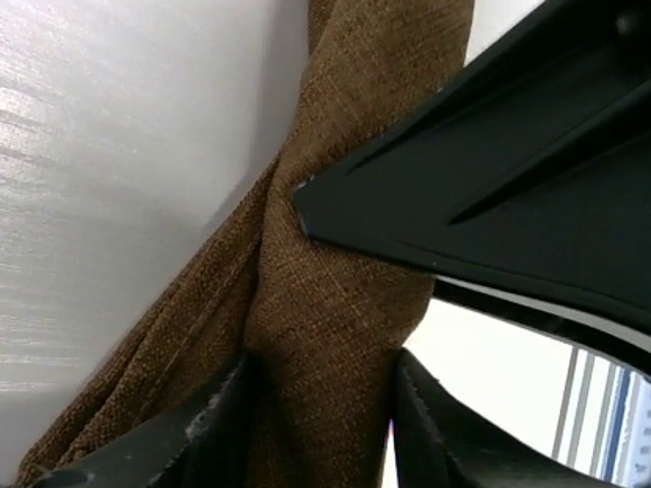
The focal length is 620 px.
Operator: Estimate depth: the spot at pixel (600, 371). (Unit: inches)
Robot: about 12 inches
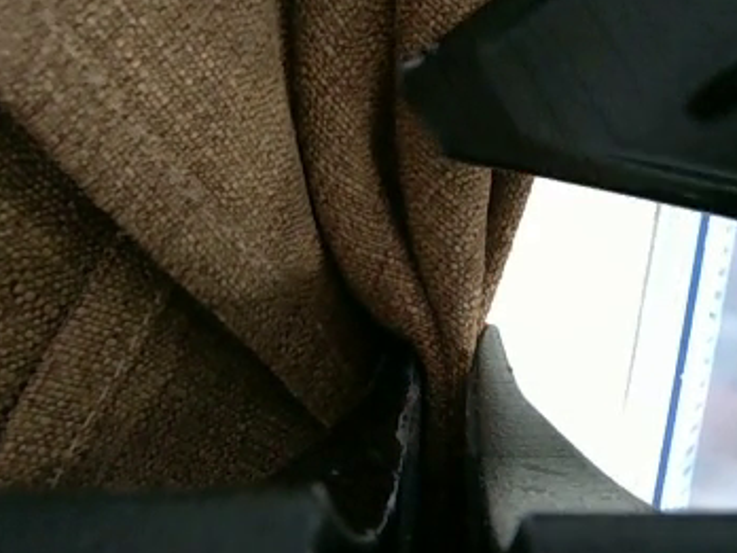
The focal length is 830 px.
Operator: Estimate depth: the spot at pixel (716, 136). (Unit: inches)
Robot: about 3 inches
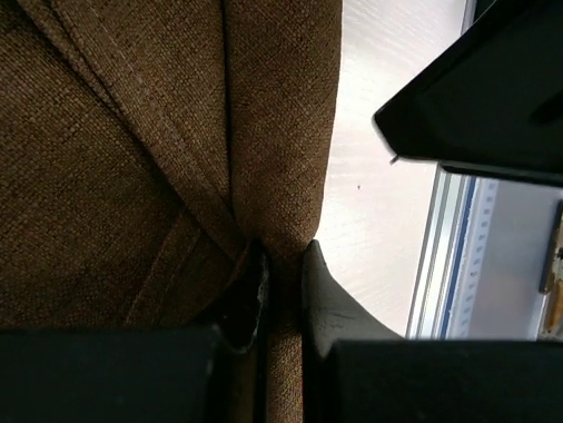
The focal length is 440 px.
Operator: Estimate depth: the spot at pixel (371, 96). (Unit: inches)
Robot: about 8 inches
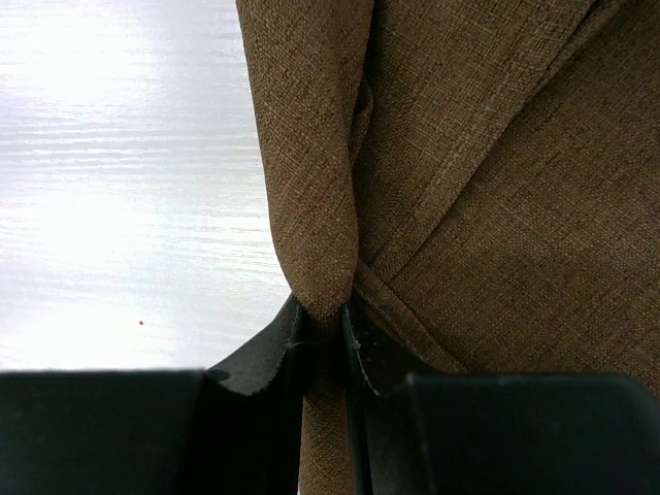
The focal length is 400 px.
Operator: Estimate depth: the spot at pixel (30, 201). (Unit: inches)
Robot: about 7 inches
